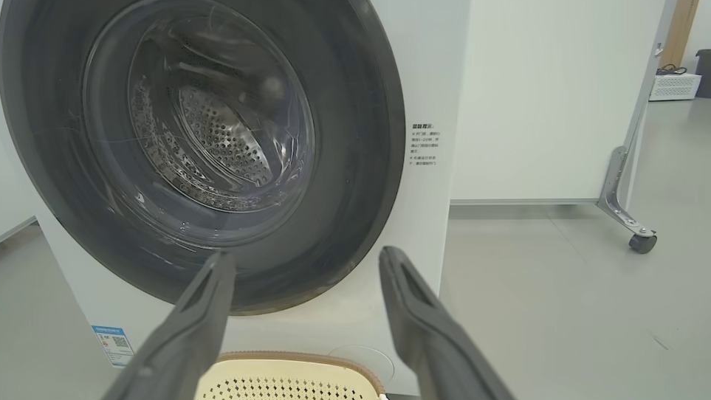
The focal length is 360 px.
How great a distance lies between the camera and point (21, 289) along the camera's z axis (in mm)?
888

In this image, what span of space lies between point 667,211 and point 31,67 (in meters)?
1.57

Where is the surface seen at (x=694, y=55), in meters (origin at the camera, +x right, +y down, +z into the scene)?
(2.363, -1.010, 2.815)

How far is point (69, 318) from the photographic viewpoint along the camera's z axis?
31.08 inches

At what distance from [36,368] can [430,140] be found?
872 mm

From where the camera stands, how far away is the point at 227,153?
50.9 centimetres

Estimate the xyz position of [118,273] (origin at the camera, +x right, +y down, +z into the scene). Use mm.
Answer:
(-334, 104, 479)

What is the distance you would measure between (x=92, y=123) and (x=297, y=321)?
390mm

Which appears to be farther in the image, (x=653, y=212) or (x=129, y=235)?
(x=653, y=212)

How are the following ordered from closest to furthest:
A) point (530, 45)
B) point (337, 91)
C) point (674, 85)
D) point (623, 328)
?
point (337, 91), point (623, 328), point (530, 45), point (674, 85)

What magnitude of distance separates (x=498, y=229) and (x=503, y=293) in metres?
0.30

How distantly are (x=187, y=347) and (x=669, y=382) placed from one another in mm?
875

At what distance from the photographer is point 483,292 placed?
895 millimetres

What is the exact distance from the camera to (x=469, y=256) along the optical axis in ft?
3.37

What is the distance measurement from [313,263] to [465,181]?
79.8 cm

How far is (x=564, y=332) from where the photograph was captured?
78.0 centimetres

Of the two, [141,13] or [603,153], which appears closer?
[141,13]

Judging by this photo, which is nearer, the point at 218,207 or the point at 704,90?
the point at 218,207

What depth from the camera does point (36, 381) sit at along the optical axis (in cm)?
63.0

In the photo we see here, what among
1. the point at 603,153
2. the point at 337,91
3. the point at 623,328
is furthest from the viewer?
the point at 603,153

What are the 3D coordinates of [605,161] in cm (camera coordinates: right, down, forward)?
(69.1, -10.5, 111.1)

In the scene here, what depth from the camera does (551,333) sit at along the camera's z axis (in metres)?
0.78

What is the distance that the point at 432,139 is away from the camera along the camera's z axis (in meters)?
0.41
